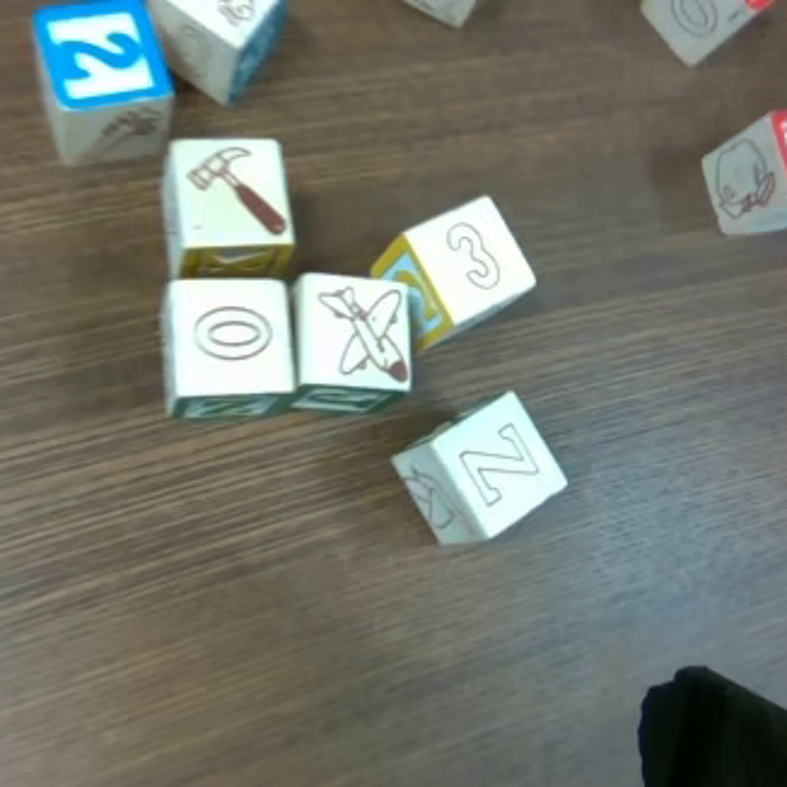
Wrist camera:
[request] How far are the fingers' ends from the hammer cube seen at column 225, row 177?
(1) 30.4 centimetres
(2) 15.1 centimetres
(3) 7.5 centimetres
[reply] 2
[request] How far must the end effector travel sideways and vertically to aim directly at the airplane seen at column 370, row 348?
(1) left 2.4 centimetres, up 0.1 centimetres
(2) right 2.4 centimetres, up 0.1 centimetres
[reply] 2
[request] How far forward of the tool tip is the airplane seen at column 370, row 348, along the tool axis?
(1) 118.1 centimetres
(2) 26.7 centimetres
(3) 56.1 centimetres
(4) 12.7 centimetres
[reply] 4
